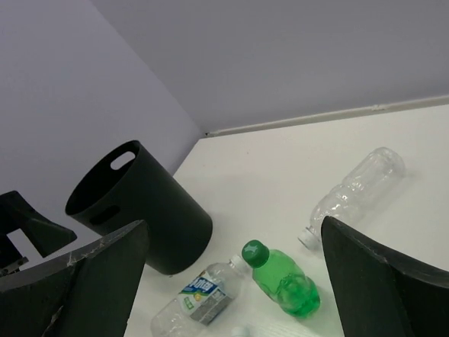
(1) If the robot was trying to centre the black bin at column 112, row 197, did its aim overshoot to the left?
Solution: No.
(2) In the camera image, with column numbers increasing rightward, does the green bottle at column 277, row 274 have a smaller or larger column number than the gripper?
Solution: Larger.
